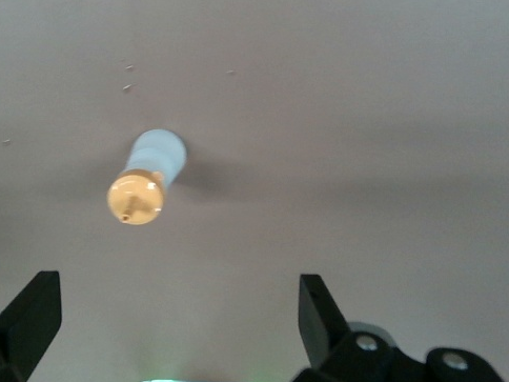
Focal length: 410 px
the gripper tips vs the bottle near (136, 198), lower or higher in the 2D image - Lower.
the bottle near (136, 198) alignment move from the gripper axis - 5.9 cm to the left, 2.9 cm down.
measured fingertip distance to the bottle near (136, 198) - 24.1 cm.
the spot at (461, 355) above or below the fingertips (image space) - Below.
